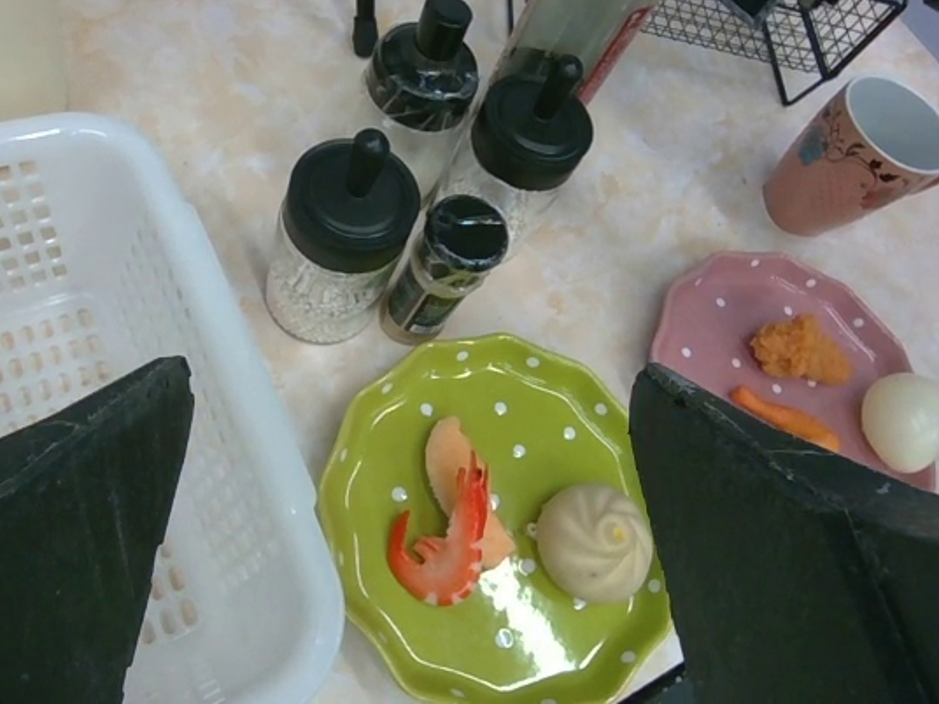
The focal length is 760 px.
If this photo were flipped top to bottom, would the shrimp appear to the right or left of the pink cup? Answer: left
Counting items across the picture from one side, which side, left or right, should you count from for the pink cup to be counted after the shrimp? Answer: left
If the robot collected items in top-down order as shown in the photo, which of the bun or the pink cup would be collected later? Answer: the bun
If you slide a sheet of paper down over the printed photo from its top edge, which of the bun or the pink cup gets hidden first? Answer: the pink cup
